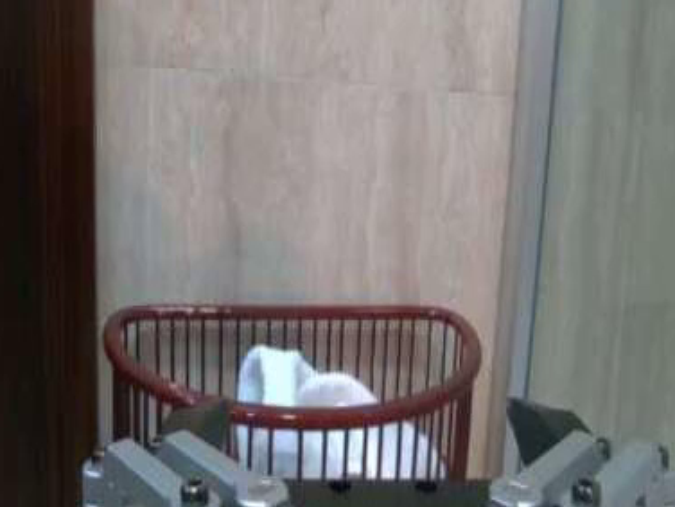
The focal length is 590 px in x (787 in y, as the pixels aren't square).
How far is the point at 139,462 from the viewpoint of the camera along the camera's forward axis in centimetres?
14.5

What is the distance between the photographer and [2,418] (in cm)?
74.0

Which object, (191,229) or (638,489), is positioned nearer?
(638,489)

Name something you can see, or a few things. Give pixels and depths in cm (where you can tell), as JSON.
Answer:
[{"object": "hamper", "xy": [291, 313], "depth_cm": 66.6}, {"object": "towel", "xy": [298, 392]}]

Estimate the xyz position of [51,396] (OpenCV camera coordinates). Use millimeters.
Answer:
(-310, 115, 635)

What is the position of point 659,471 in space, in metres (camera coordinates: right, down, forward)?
(0.084, 0.043, 0.153)

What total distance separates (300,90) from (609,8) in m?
0.335

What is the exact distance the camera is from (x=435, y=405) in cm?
49.9

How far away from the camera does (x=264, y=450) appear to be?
471 mm

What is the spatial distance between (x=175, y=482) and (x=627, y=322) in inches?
21.40

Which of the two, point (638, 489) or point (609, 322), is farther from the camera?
point (609, 322)

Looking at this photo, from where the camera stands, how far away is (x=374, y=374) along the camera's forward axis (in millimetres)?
706

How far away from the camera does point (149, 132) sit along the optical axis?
2.046 ft

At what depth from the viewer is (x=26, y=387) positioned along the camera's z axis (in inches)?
29.07

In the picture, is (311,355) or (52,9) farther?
(311,355)

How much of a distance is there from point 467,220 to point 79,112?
447 mm

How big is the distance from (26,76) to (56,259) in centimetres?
19.0

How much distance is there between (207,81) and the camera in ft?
2.060
